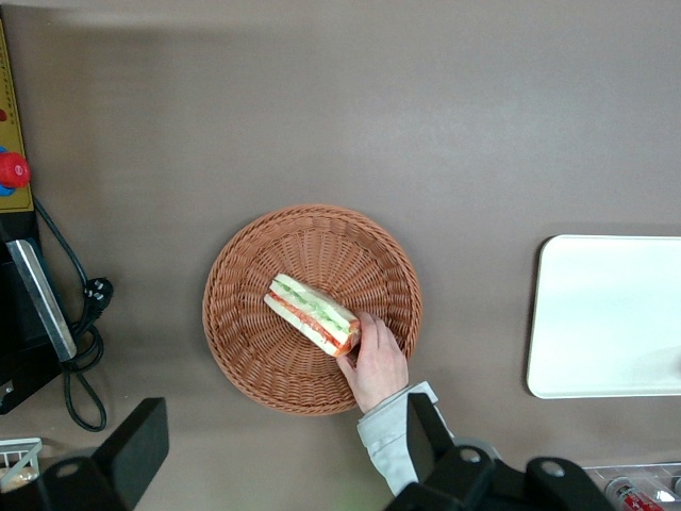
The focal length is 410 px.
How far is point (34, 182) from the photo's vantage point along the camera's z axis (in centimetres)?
54.5

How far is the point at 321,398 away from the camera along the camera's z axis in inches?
23.08

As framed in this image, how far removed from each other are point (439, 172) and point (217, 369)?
17.14 inches

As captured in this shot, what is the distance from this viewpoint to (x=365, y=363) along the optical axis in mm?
502

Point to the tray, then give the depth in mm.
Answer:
(605, 319), 652 mm

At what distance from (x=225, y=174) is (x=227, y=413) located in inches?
14.04

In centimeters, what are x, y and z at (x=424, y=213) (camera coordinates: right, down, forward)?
(11.7, -6.9, 60.0)

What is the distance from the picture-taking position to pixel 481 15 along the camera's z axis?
0.562 m

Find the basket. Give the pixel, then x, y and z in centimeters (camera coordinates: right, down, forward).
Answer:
(245, 319), at (-14.0, 8.4, 58.9)

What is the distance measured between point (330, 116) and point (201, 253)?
26.2 cm

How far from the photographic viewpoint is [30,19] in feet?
1.686

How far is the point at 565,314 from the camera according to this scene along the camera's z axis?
0.643 m

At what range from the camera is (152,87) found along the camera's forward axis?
53.9cm

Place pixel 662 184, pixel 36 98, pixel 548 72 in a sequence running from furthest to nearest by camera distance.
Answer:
1. pixel 662 184
2. pixel 548 72
3. pixel 36 98

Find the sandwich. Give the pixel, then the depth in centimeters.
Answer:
(312, 312), 50.9 centimeters

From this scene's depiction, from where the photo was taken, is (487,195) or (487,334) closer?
(487,195)

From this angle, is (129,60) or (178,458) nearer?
(129,60)

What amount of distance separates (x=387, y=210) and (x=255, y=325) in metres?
0.251

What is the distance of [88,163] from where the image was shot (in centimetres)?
54.7

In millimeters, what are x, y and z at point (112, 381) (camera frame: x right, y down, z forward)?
(-339, 177, 601)

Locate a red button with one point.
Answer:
[10, 169]
